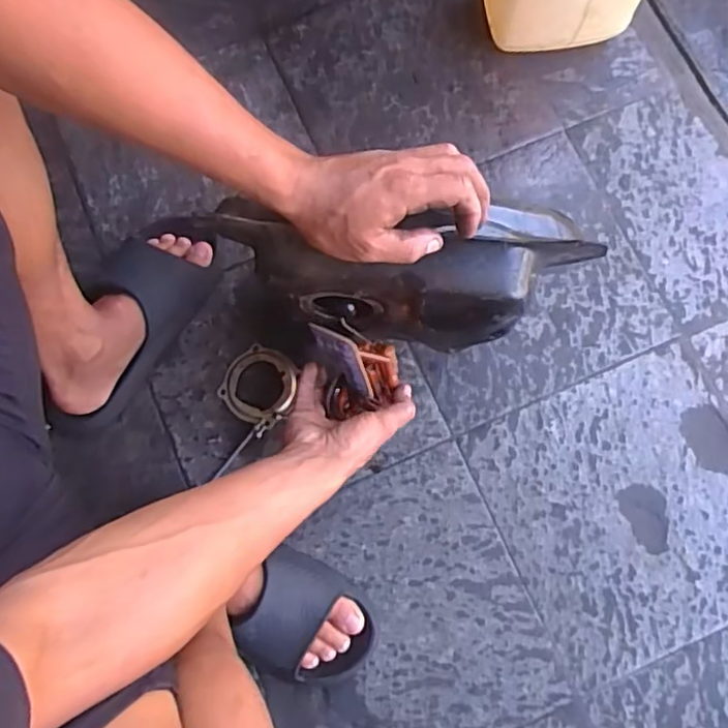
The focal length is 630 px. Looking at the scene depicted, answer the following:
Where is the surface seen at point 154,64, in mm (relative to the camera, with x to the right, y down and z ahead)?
(-125, -179, 376)

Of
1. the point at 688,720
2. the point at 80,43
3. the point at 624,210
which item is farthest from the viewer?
the point at 624,210

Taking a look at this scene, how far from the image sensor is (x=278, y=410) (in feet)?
2.35

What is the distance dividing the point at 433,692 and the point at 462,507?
7.51 inches

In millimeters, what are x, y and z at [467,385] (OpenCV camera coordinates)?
(119, 24, 722)

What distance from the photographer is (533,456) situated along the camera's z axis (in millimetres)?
703

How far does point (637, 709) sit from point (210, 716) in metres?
0.47

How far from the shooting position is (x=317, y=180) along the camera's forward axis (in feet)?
1.45

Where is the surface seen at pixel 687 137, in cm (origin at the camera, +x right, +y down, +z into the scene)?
(40.1, -28.2, 78.0)

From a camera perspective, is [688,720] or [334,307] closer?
[334,307]

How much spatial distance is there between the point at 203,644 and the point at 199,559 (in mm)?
70

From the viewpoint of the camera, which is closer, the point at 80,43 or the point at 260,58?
the point at 80,43

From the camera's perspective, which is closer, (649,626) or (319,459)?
(319,459)

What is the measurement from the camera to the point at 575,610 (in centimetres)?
66.6

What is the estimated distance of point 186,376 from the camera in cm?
73.1

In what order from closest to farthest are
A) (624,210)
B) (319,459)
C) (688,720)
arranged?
(319,459) → (688,720) → (624,210)

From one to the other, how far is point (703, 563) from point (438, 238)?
1.575 feet

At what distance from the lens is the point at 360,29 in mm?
826

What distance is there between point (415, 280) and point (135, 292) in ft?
1.12

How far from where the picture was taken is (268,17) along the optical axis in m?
0.83

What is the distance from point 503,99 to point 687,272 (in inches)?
12.20

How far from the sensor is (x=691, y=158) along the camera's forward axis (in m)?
0.77

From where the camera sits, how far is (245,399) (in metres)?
0.72
